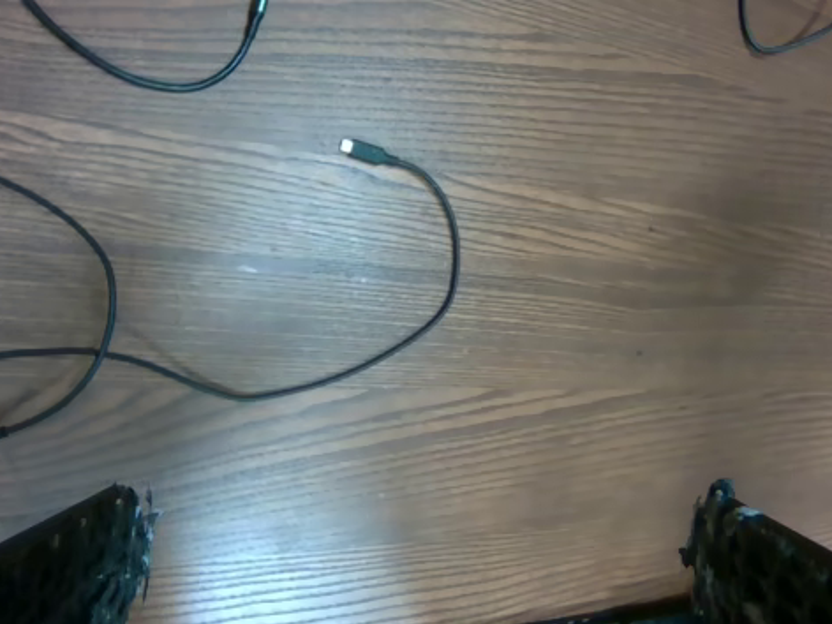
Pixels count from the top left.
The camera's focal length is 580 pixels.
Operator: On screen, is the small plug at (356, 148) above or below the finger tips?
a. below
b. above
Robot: b
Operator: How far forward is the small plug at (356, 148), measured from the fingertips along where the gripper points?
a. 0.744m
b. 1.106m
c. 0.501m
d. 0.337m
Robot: d
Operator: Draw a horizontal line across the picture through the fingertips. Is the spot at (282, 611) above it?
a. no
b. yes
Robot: a
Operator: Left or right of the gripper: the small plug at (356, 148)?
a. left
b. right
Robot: a
